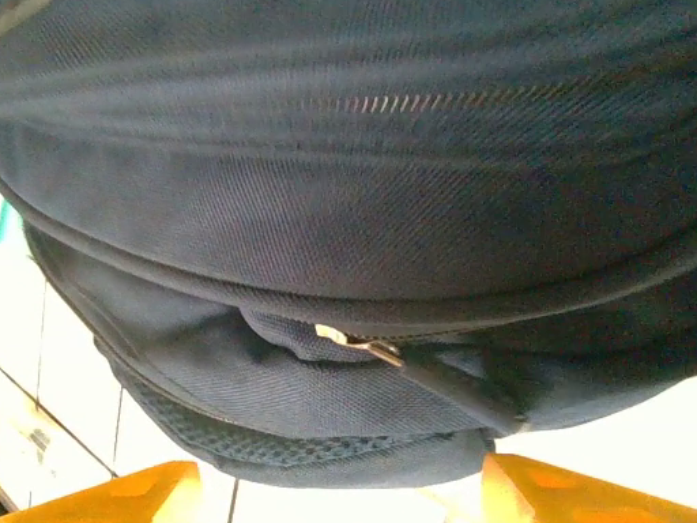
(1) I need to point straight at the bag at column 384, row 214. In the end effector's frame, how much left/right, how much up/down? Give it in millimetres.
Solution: The alignment correction needed for the bag at column 384, row 214 in the tool frame is 8 mm right and 41 mm up.
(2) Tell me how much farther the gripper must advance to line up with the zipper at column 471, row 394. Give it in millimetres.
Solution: The axial distance from the jaws to the zipper at column 471, row 394 is 18 mm.
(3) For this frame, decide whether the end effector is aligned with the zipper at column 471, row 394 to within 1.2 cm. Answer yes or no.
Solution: No
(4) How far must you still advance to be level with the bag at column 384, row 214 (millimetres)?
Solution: For the fingertips to be even with the bag at column 384, row 214, the arm must advance 23 mm.
